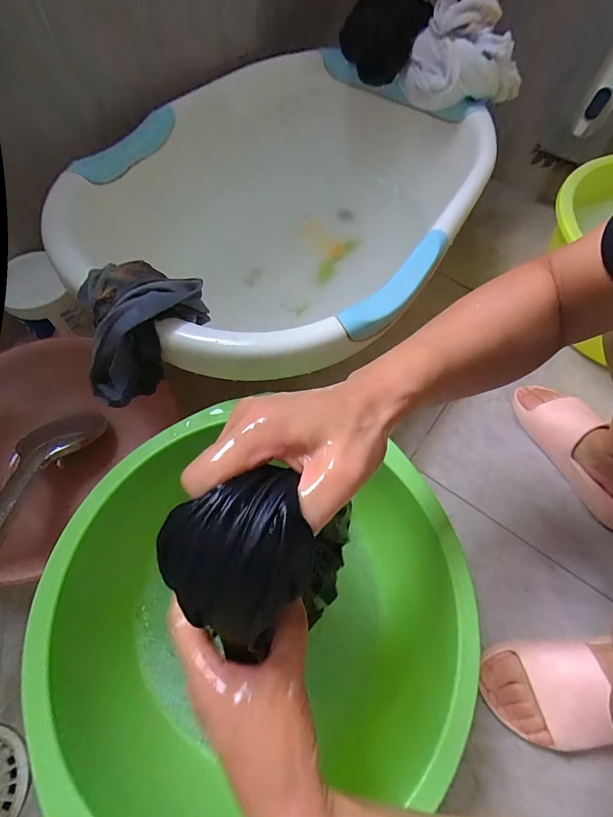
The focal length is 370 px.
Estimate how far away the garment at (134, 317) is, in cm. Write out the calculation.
Edge pixels: (129, 261), (128, 405)
Real span ~ 15.4 cm
Span in the image = sqrt((129 - 128)**2 + (405 - 261)**2) = 144 px
Distance = focal length * real span / span in the image = 370 * 15.4 / 144 = 39.6 cm
